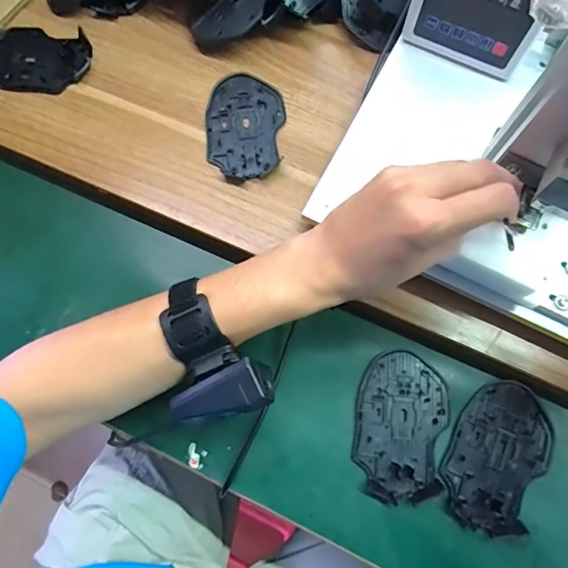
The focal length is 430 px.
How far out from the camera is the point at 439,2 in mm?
359

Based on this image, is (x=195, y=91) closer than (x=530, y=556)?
No

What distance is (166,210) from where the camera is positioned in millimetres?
387

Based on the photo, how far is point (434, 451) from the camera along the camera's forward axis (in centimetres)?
34.9

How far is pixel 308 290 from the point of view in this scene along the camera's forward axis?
0.281 meters

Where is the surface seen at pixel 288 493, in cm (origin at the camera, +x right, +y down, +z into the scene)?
(0.4, 17.1, 34.9)

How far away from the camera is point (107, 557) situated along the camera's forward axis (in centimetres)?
46.0

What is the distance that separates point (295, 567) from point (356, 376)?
284 mm

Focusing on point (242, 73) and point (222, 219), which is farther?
point (242, 73)

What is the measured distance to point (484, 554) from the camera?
0.335 m

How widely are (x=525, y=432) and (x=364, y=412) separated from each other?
133 millimetres

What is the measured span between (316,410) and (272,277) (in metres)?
0.145

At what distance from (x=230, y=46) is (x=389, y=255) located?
1.029 ft

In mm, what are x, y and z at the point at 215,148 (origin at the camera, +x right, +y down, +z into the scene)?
(-64, -127, 401)

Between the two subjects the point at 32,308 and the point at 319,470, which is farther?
the point at 32,308

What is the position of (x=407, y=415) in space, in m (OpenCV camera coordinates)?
(0.103, 0.110, 0.357)

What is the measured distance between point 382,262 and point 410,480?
7.68 inches

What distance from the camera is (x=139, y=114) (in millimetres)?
413

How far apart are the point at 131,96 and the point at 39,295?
8.31 inches

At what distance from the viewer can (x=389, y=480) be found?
0.344 metres

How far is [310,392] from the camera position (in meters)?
0.372
